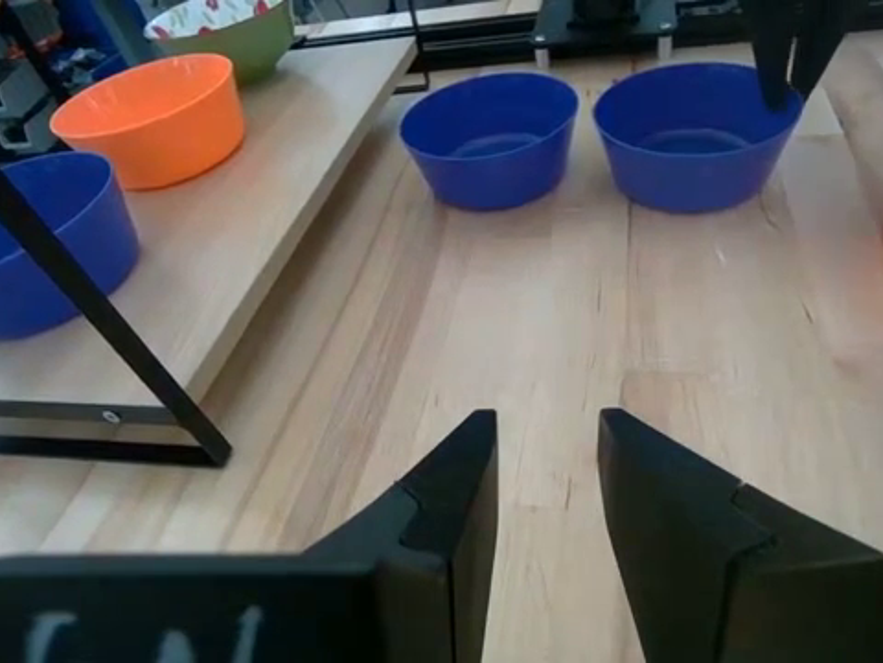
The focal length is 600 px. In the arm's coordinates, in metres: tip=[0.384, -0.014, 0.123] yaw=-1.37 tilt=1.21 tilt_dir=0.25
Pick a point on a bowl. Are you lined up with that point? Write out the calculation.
Bowl: pixel (696, 135)
Where the gripper would land if it went straight down: below the image
Error right in the image ≈ 0.117 m
Error up in the image ≈ 0.343 m
Image right, in the arm's axes = (cos(yaw), sin(yaw)) = (cos(-1.37), sin(-1.37)) = (0.199, -0.980)
Image up, in the arm's axes = (-sin(yaw), cos(yaw)) = (0.980, 0.199)
Move = error right × image right + error up × image up = 0.117 × (0.199, -0.980) + 0.343 × (0.980, 0.199) = (0.359, -0.046) m
New position = tip + move = (0.384, -0.014) + (0.359, -0.046) = (0.743, -0.060) m
Length of the move = √(0.359² + (-0.046)²) = 0.362 m
Lined up (within 0.02 m)? 0.362 ≥ 0.02, so no
